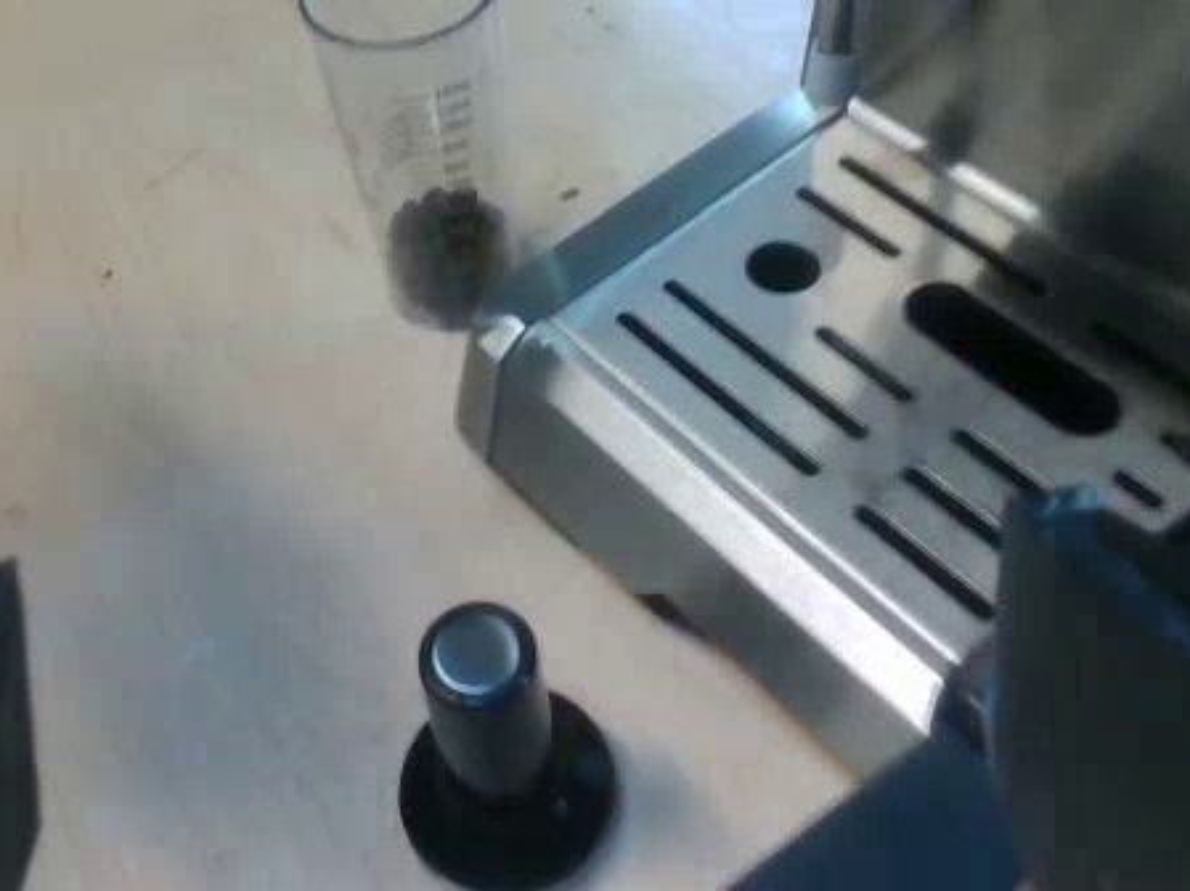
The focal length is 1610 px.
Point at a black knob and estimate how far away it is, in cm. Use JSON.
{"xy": [510, 770], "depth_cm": 34.3}
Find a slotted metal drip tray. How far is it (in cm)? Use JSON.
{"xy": [860, 346], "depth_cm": 38.9}
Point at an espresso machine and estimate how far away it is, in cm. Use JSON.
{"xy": [981, 274], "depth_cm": 39.9}
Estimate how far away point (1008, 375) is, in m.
0.378
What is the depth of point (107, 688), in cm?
41.2
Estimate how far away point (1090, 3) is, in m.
0.358
